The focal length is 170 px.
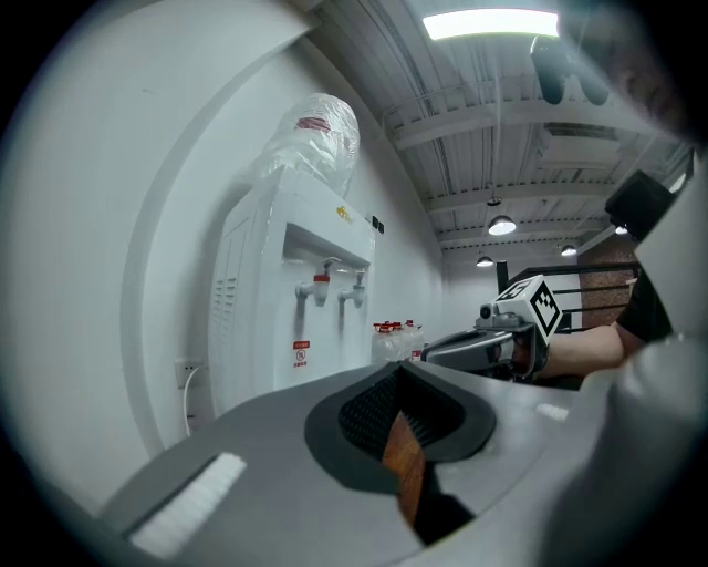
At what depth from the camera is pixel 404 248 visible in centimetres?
197.0

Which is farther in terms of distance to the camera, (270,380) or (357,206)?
(357,206)

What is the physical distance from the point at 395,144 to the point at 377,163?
64.1 centimetres

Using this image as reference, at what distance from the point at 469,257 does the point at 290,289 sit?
5520mm

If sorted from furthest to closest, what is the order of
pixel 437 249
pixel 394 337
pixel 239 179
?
pixel 437 249 > pixel 394 337 > pixel 239 179

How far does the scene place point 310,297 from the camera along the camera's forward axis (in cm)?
29.9

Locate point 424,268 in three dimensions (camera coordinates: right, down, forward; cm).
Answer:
(117.5, -25.5, 276.9)

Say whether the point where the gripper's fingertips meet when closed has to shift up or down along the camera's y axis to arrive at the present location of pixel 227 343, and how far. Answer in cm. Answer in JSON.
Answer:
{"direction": "down", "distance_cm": 5.3}

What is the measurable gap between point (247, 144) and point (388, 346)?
1.300 metres

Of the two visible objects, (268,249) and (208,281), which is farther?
(208,281)

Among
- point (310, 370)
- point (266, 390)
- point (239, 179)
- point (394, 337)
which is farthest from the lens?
point (394, 337)

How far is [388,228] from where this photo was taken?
160.5cm

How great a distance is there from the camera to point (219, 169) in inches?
16.73

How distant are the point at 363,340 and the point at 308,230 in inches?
11.64

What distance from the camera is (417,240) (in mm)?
2488

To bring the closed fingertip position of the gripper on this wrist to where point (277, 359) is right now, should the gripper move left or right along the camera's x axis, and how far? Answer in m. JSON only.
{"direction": "left", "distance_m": 0.132}

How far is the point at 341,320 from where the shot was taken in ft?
1.216

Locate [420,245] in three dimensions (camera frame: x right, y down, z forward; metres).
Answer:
(1.076, -0.637, 2.650)

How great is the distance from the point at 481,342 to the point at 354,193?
1.243 metres

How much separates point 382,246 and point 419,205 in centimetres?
187.9

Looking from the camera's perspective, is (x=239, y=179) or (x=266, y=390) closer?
(x=266, y=390)

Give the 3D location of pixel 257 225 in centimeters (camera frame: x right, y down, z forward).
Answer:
(-15.1, -8.8, 22.2)

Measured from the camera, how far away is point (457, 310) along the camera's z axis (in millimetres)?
4341

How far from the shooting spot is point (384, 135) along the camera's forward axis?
1488mm

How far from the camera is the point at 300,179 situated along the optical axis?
0.236 metres

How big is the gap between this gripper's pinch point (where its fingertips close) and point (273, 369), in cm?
16.7

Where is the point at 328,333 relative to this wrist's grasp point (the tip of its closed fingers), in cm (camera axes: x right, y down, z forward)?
(-6.8, 5.2, 22.2)
